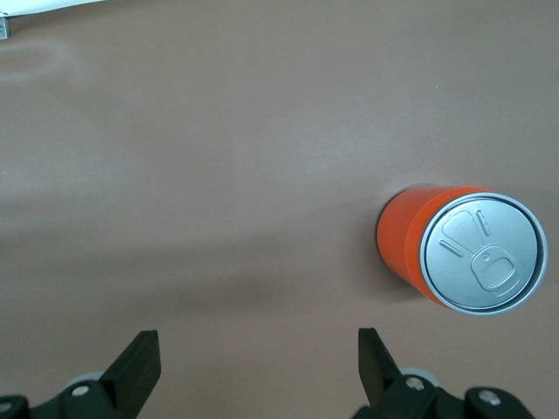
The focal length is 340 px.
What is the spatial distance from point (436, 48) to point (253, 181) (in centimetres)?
41.3

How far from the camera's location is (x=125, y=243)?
669 millimetres

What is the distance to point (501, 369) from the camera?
0.655 m

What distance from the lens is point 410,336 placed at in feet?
2.163

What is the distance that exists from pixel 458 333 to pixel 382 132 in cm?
41.9

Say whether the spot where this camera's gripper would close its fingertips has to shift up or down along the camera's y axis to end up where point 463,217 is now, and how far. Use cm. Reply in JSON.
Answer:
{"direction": "up", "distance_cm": 5.1}

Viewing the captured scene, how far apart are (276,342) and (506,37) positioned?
0.712 meters

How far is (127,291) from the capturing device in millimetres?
678

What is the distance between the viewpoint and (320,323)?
2.183 ft

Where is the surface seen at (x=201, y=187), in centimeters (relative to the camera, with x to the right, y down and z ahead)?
(-15.5, -4.6, 65.3)

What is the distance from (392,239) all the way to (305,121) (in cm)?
26.7

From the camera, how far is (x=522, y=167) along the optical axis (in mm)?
621

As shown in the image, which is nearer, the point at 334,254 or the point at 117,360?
the point at 117,360

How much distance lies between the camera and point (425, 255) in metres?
0.450

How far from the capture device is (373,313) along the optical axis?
659mm

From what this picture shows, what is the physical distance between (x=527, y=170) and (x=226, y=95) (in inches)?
22.78

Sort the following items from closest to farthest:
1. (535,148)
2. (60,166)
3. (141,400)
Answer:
(141,400), (535,148), (60,166)

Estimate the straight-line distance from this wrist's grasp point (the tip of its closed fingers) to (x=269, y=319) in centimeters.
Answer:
53.0

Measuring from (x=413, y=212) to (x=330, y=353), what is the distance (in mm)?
343

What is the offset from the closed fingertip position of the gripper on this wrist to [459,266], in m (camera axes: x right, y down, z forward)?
(0.248, 0.015, 0.284)

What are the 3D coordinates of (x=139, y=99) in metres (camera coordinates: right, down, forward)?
(-0.273, -0.214, 0.644)

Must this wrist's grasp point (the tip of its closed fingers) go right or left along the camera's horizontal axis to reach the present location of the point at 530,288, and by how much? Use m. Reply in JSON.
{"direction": "right", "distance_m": 0.343}

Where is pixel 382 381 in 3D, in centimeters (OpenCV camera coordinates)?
(3.4, 5.9, 11.5)

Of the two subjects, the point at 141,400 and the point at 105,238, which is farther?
the point at 105,238

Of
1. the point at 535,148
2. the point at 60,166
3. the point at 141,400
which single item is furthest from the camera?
the point at 60,166

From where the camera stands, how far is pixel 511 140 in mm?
618

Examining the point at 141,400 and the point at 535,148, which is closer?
the point at 141,400
